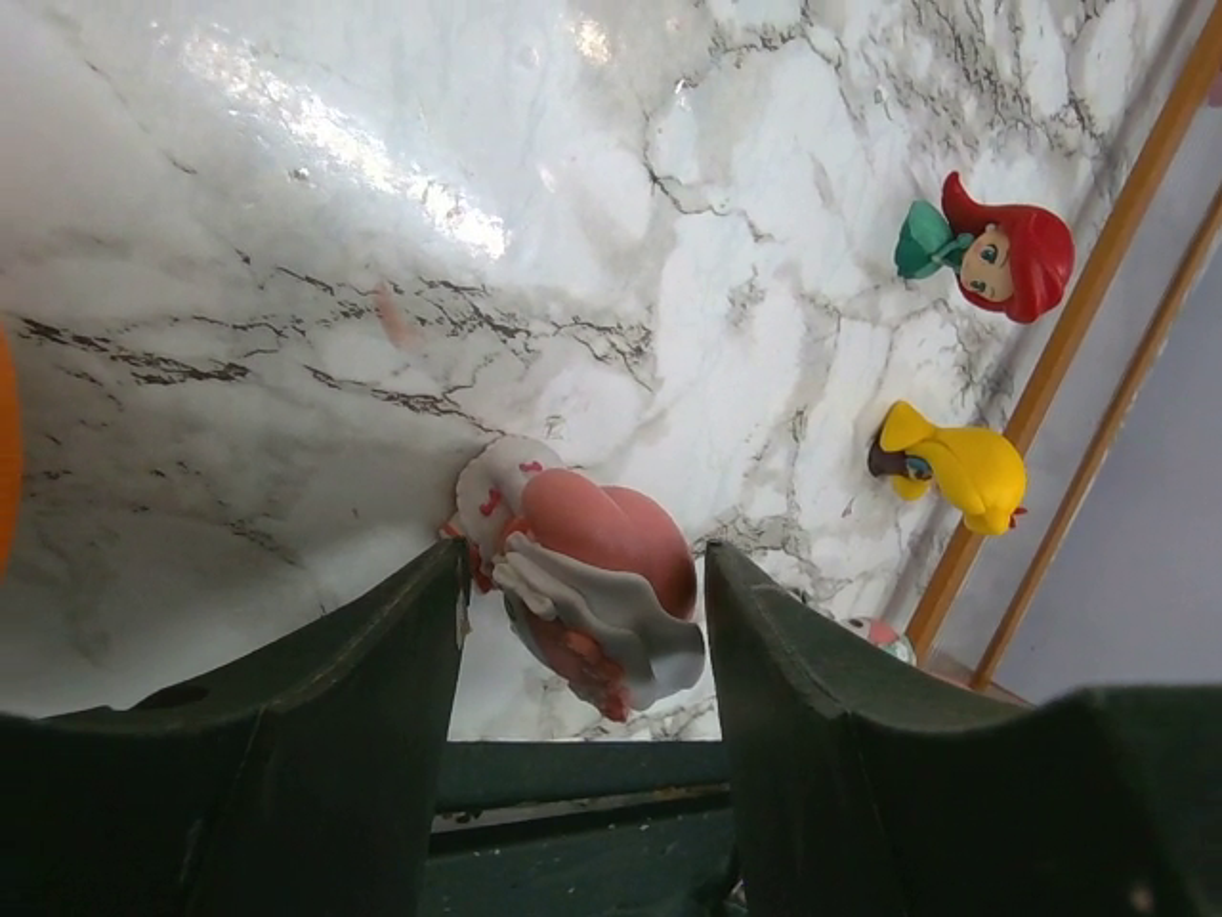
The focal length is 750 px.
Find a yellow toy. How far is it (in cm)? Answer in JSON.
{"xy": [978, 469], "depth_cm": 27.0}
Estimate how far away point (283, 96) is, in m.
0.114
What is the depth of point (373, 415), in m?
0.145
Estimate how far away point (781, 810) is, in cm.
8.2
